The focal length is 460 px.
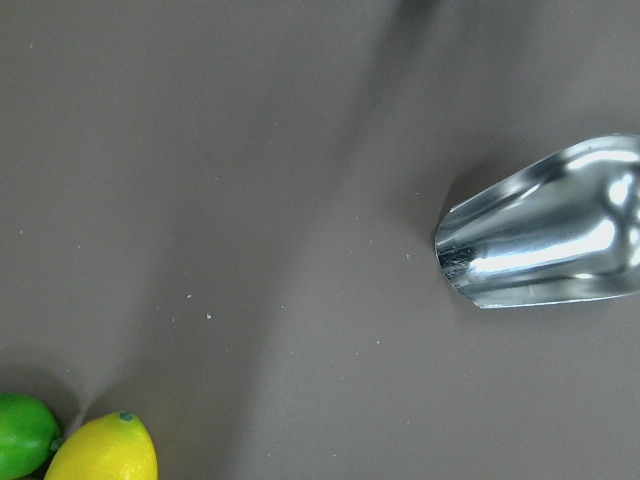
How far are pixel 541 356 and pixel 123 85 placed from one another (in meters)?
0.340

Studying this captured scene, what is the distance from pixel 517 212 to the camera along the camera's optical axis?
0.299m

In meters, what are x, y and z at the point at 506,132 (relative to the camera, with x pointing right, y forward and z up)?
(0.124, 0.309, 0.071)

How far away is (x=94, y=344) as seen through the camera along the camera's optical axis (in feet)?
1.064

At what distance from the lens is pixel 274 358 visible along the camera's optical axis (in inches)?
12.71

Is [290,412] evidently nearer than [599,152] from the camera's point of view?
No

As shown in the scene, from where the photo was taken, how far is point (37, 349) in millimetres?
325

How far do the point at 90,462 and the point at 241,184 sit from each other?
19.5 centimetres

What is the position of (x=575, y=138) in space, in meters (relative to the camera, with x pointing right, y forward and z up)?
(0.170, 0.308, 0.067)

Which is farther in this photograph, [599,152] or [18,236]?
[18,236]

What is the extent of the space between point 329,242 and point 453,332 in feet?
0.348

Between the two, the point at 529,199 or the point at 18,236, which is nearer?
the point at 529,199

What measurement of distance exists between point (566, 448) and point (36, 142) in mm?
424

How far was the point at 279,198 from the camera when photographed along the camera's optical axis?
0.315 metres

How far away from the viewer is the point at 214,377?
325 millimetres

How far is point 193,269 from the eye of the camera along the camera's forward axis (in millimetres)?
319

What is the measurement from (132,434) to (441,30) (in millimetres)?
329

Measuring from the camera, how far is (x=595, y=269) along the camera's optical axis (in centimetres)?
29.7

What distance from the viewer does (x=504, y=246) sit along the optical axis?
11.91 inches

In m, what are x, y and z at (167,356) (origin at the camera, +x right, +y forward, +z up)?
(-0.108, 0.324, -0.083)

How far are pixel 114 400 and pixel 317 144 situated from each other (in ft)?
0.753
